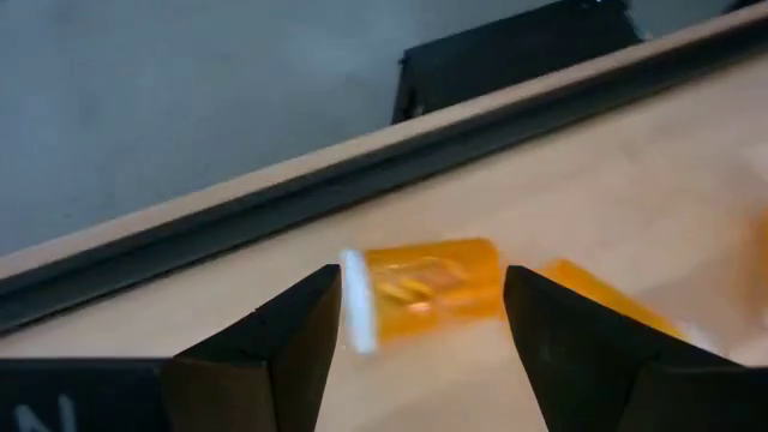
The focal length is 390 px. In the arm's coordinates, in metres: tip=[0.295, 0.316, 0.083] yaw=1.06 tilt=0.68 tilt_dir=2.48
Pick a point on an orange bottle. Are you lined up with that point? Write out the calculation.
Orange bottle: at (423, 288)
Where the gripper would land, going straight down: (400, 305)
Offset right in the picture ~ 0.009 m
Offset up in the picture ~ 0.006 m
Picture right, in the arm's axes = (cos(yaw), sin(yaw)) = (cos(1.06), sin(1.06)) = (0.489, 0.872)
Picture up, in the arm's axes = (-sin(yaw), cos(yaw)) = (-0.872, 0.489)
Move = offset right * picture right + offset up * picture up = 0.009 * (0.489, 0.872) + 0.006 * (-0.872, 0.489) = (-0.001, 0.011) m
Target = tip + move = (0.295, 0.316) + (-0.001, 0.011) = (0.294, 0.327) m
Distance to move = sqrt((-0.001)**2 + 0.011**2) = 0.011 m
Lined up (within 0.02 m)? 0.011 < 0.02, so yes
